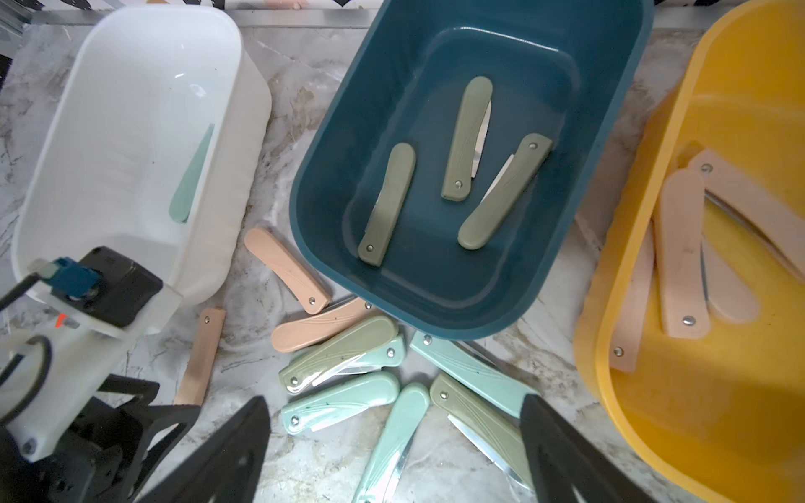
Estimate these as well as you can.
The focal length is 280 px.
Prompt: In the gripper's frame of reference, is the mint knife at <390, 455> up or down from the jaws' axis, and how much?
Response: 12.6 centimetres down

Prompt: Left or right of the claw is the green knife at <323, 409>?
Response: Left

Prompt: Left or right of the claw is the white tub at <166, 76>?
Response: Left

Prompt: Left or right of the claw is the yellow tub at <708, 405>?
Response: Right

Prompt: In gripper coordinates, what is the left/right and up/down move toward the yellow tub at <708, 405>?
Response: 19.3 centimetres to the right / 7.1 centimetres down

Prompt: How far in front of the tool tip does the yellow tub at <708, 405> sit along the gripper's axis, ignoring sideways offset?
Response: 5.6 centimetres

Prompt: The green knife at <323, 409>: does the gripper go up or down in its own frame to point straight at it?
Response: Down

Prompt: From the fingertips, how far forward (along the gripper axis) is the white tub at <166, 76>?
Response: 28.9 centimetres

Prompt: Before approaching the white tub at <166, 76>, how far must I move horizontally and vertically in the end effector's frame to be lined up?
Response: 25.3 centimetres to the left / 10.8 centimetres up

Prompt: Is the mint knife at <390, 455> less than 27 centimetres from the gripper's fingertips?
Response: Yes

